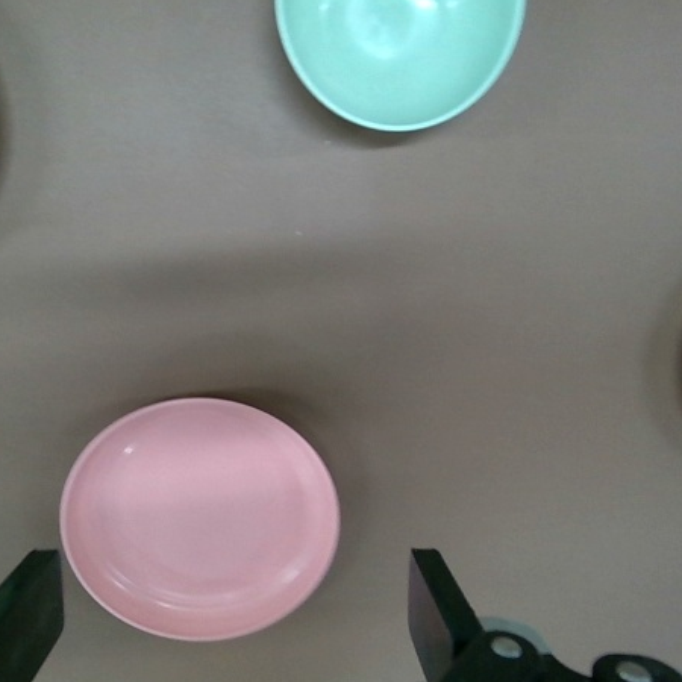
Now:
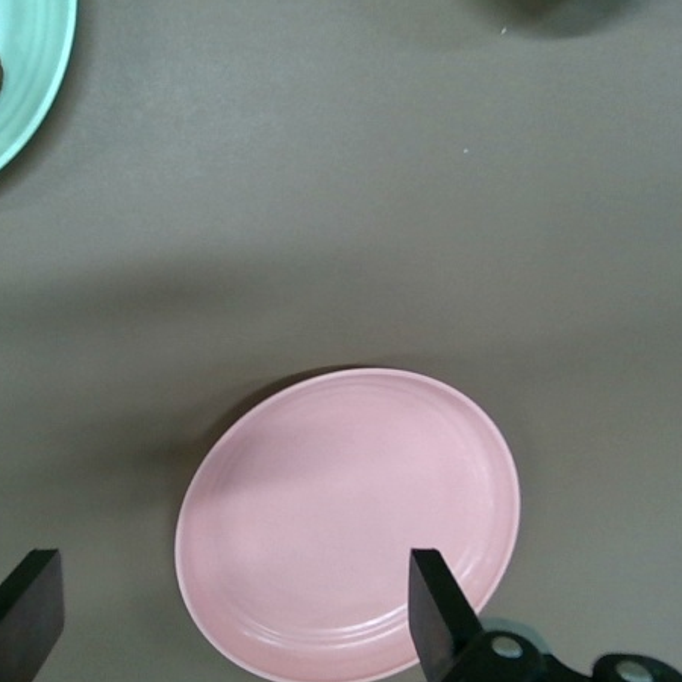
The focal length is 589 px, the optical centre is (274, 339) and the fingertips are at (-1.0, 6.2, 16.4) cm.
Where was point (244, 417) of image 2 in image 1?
[115, 424]
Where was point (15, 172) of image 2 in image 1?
out of view
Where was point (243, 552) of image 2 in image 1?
[119, 528]
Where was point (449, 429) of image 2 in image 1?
[282, 449]
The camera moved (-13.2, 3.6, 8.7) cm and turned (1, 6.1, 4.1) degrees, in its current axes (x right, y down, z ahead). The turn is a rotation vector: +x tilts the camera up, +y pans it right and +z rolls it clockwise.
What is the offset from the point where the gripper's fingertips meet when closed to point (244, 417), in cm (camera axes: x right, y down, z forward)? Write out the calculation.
Same point in image 1: (115, 424)
Lens distortion: small
Corrected for the turn = (115, 424) rotated by (-1, -6.1, -4.1) degrees = (52, 452)
Parallax in x = 52 - 244 = -192 px
Pixels from centre = 52 - 274 = -222 px
Depth = (focal length * move right - pixels from centre * move ahead) / parallax = (589 * (-13.2) - (-222) * 8.7) / (-192) = (-7774.8 - (-1931.4)) / (-192) = -5843.4 / (-192) = 30.4 cm
Right of the camera = (x - centre x) * depth / focal length = (244 - 274) * 30.4 / 589 = -1.5 cm
Down from the camera = (y - centre y) * depth / focal length = (417 - 339) * 30.4 / 589 = 4.0 cm
From the fingertips = (right, down, depth) - fingertips = (-1.5, 4.0, 30.4) - (-1.0, 6.2, 16.4) = (-0.5, -2.2, 14.0) cm
Between the fingers? no
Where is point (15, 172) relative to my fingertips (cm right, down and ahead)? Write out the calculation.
Same point in image 1: out of view, so can't triangulate
Depth by eye: about 27.2 cm
Right of the camera = (x - centre x) * depth / focal length = (15 - 274) * 27.2 / 589 = -12.0 cm
Down from the camera = (y - centre y) * depth / focal length = (172 - 339) * 27.2 / 589 = -7.7 cm
From the fingertips = (right, down, depth) - fingertips = (-12.0, -7.7, 27.2) - (-1.0, 6.2, 16.4) = (-11.0, -13.9, 10.8) cm
Between the fingers? no
